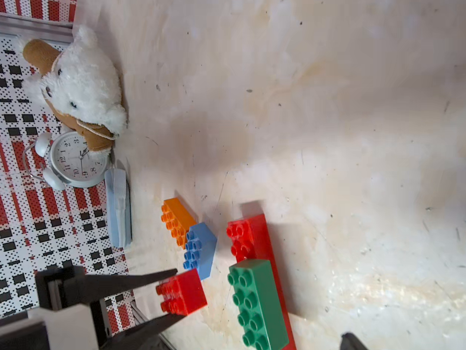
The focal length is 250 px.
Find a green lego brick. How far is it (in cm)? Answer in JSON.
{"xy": [256, 298], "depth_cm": 18.9}
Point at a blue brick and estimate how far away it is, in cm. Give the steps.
Pixel: (201, 241)
Edge pixels: (185, 247), (214, 253)
Apparent span = √((214 - 185)² + (253 - 247)²) = 30 px
Physical span ≈ 3.5 cm
Distance = focal length × physical span / apparent span = 250 × 3.5 / 30 = 29.2 cm
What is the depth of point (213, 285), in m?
0.323
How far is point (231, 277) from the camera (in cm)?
20.5
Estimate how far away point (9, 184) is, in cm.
62.7
